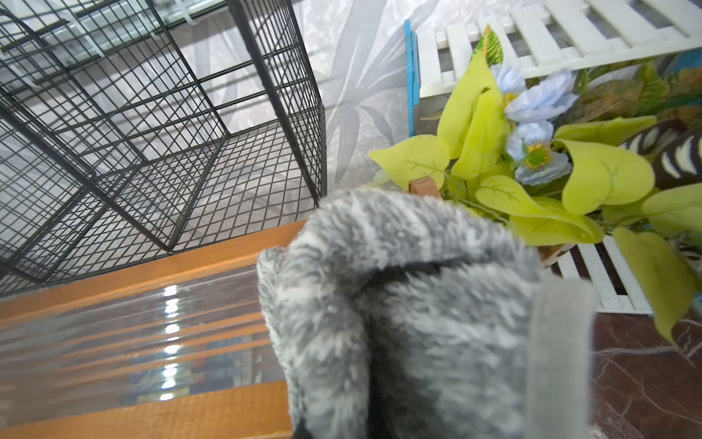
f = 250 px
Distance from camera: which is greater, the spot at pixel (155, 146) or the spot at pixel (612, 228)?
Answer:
The spot at pixel (155, 146)
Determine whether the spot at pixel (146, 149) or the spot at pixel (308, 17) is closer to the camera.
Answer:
The spot at pixel (308, 17)
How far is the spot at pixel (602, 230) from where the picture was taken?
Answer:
158 mm
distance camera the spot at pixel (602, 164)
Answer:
153 mm
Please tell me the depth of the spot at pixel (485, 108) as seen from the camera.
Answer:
172 mm
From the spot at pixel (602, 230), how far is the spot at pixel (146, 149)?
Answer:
499 mm
